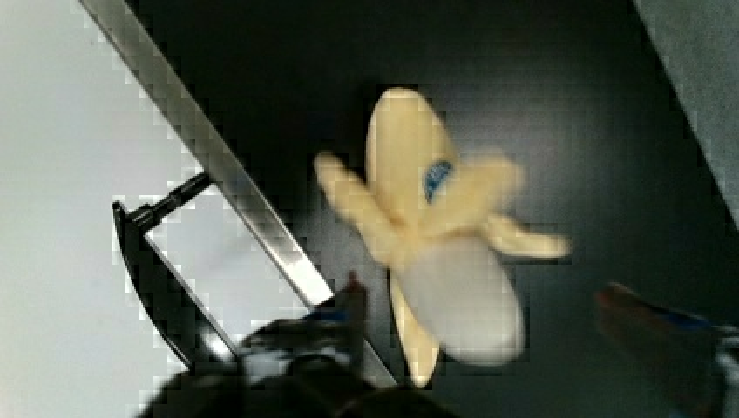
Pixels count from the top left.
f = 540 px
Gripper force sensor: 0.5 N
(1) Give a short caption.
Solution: A soft toy peeled banana lies on a dark surface beside a white panel with a handle.
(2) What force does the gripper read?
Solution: 0.5 N
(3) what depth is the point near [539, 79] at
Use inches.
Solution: 14.1
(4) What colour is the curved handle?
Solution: Black
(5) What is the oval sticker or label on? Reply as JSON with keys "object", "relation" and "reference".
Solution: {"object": "oval label", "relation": "on", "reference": "toy banana"}
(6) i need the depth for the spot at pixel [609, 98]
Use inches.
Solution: 14.2
